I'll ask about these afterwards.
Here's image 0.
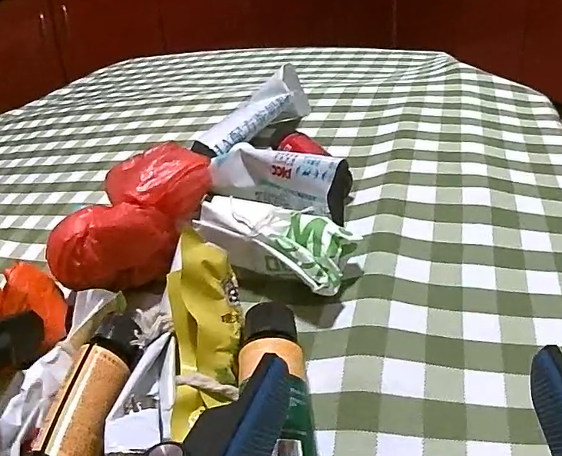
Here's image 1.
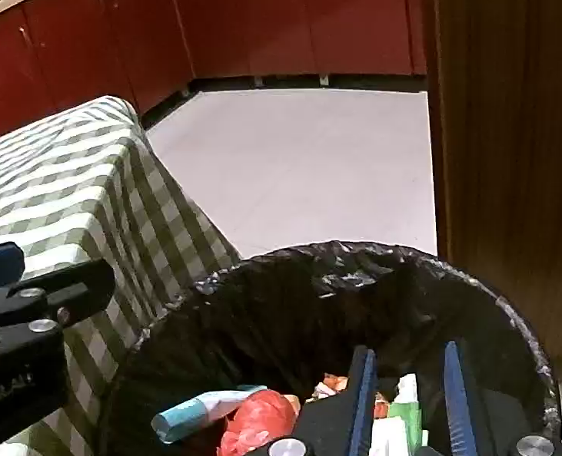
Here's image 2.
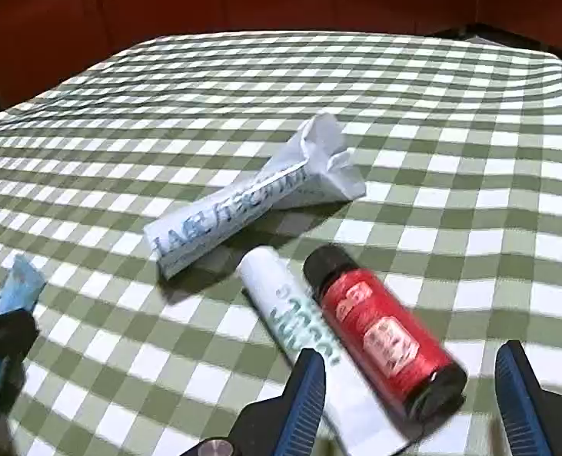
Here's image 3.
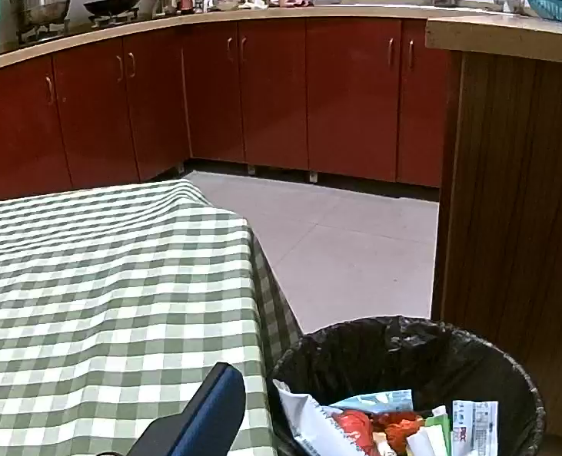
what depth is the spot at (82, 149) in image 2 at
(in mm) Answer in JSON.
{"value_mm": 343}
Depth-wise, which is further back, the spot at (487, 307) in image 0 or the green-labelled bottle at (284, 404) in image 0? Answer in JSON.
{"value": "spot at (487, 307) in image 0"}
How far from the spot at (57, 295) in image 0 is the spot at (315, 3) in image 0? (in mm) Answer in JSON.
{"value_mm": 1739}
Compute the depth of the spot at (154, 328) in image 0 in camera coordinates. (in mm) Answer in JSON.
{"value_mm": 177}
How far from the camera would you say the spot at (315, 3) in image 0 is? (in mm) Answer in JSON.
{"value_mm": 1673}
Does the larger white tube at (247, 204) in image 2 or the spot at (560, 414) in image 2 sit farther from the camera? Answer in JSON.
{"value": "larger white tube at (247, 204) in image 2"}
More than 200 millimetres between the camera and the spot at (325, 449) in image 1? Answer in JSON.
{"value": false}
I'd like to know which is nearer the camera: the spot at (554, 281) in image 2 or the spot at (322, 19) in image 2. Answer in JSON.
{"value": "spot at (554, 281) in image 2"}
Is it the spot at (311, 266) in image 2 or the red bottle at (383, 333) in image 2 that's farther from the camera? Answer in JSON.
{"value": "spot at (311, 266) in image 2"}
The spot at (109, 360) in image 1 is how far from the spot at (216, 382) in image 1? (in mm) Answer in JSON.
{"value_mm": 82}
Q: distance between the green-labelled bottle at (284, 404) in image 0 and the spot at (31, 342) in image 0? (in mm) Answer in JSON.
{"value_mm": 121}
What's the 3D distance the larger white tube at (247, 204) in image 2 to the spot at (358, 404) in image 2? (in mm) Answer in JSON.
{"value_mm": 94}
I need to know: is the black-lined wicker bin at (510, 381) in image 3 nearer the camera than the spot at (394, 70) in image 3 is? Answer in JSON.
{"value": true}
